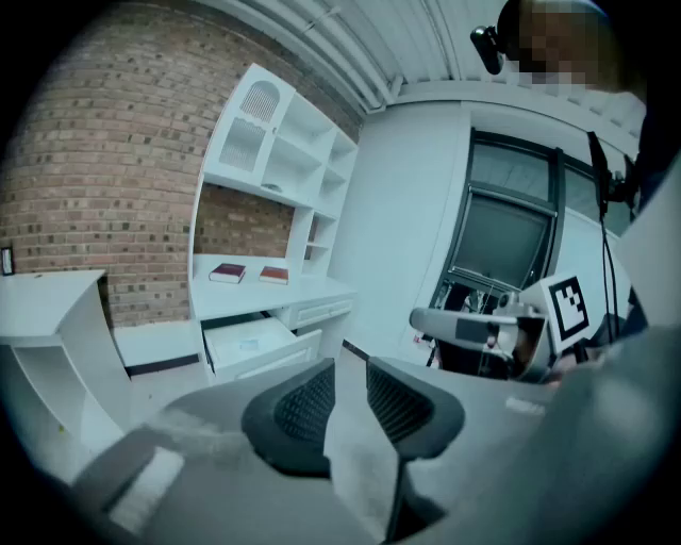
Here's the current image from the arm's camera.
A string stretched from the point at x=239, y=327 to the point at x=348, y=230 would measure 1.2 m.
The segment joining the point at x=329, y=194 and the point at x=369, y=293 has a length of 0.9 m.
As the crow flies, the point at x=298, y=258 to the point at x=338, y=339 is 0.8 m.
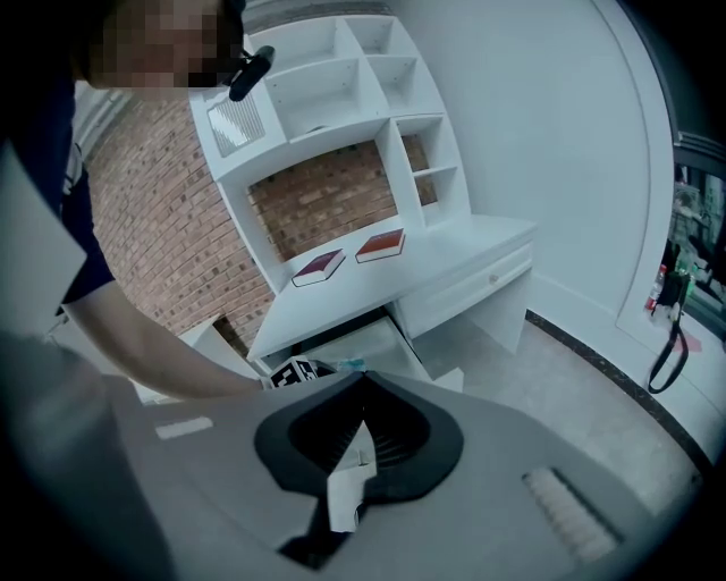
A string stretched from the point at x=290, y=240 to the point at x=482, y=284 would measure 0.9 m.
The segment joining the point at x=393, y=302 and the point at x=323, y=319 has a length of 0.2 m.
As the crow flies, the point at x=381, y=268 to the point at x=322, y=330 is 0.3 m.
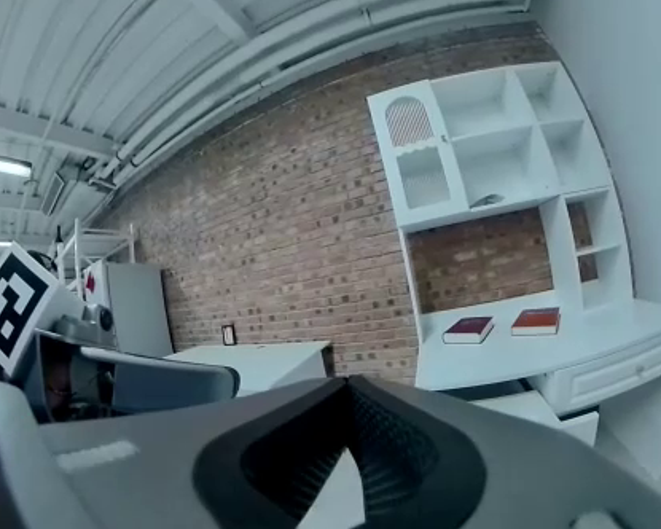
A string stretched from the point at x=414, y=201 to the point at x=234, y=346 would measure 1.5 m.
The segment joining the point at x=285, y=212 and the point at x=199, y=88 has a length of 1.1 m.
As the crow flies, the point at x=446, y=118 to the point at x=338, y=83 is 0.8 m.
